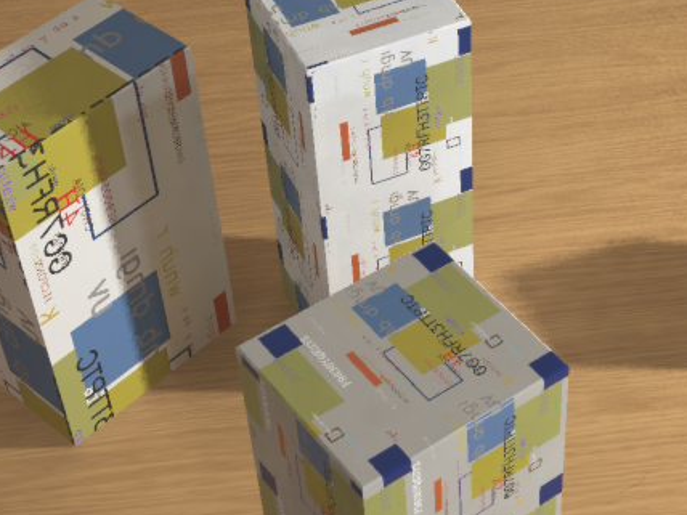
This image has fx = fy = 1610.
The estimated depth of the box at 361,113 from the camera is 63.7 centimetres.
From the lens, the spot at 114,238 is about 68.5 centimetres away.
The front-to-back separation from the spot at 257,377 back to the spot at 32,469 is 23.6 centimetres.
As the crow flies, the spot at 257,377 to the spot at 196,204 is 23.5 centimetres.
